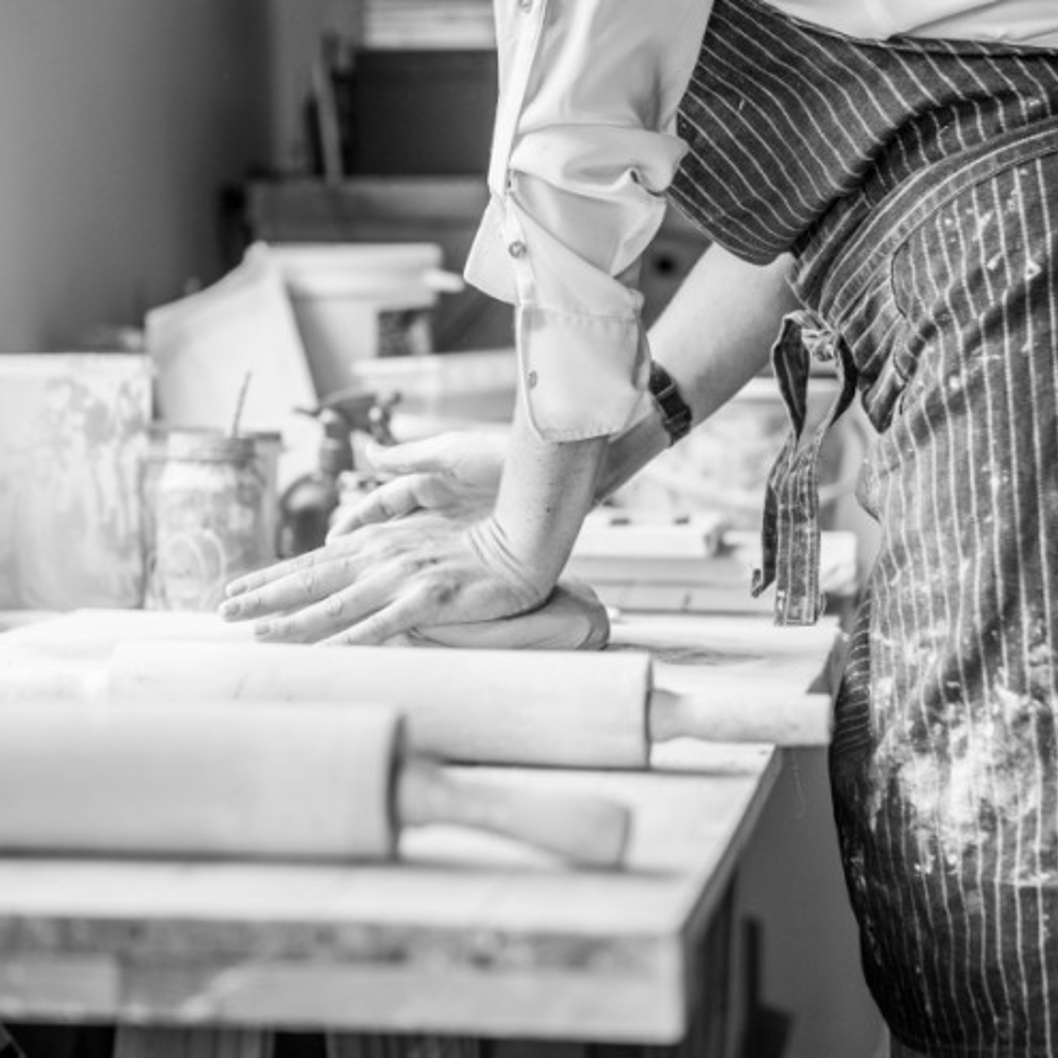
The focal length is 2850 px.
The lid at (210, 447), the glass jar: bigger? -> The larger object between the lid at (210, 447) and the glass jar turns out to be the glass jar.
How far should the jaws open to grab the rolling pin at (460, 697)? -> The rolling pin at (460, 697) is approximately 0.2 ft in width.
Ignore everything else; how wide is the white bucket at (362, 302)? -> The white bucket at (362, 302) is roughly 0.5 ft across.
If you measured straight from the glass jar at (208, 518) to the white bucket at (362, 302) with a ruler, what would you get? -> The distance separating the glass jar at (208, 518) and the white bucket at (362, 302) is roughly 2.6 ft.
